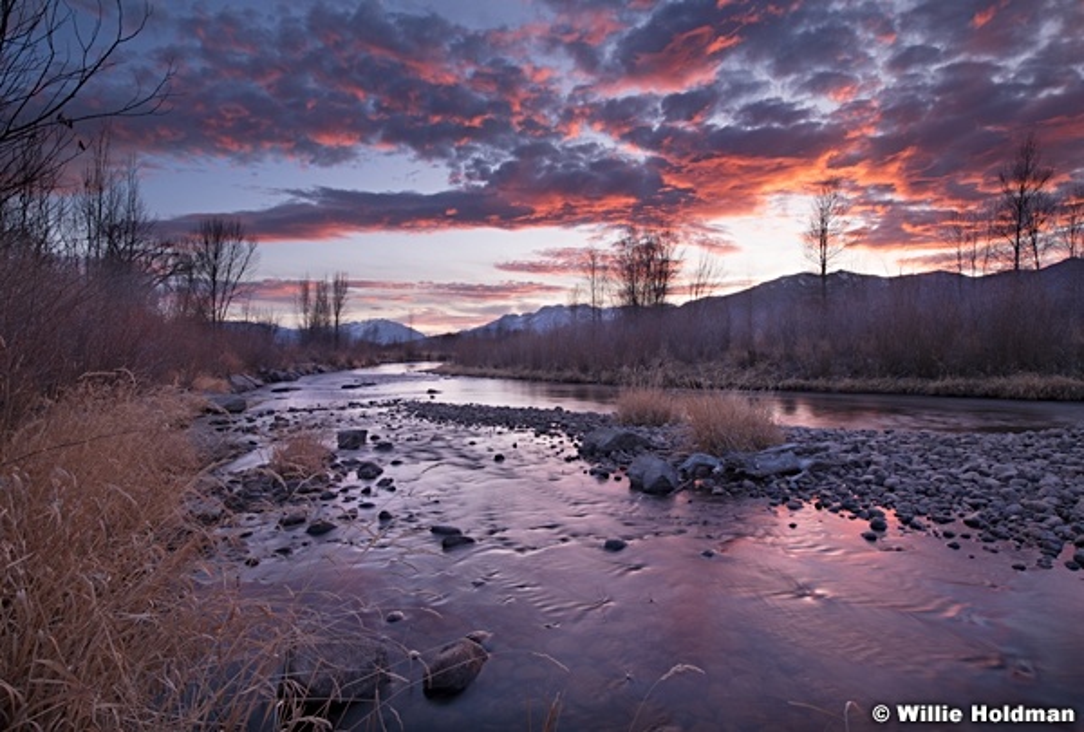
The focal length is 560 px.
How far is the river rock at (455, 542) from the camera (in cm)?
524.6
